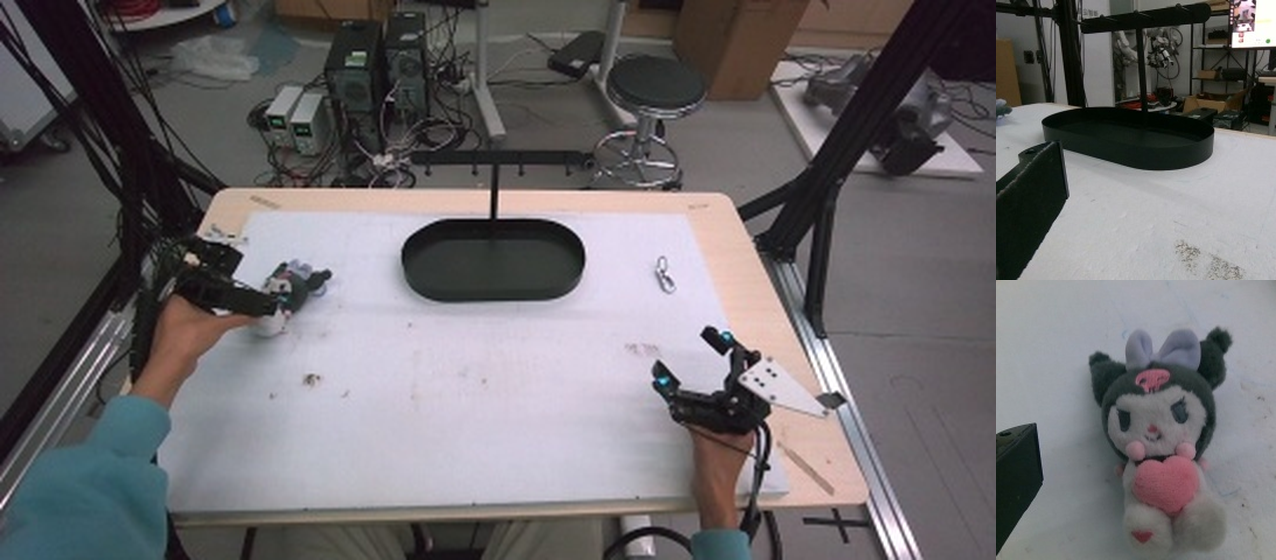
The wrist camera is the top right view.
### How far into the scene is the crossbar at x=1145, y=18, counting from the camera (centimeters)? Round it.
38 centimeters

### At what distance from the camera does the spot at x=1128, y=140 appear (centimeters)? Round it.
41 centimeters

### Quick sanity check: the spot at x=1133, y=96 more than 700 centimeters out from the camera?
No

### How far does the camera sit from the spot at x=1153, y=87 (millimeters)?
3594 millimeters

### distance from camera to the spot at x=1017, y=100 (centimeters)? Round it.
211 centimeters

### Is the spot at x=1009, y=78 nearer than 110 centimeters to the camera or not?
No

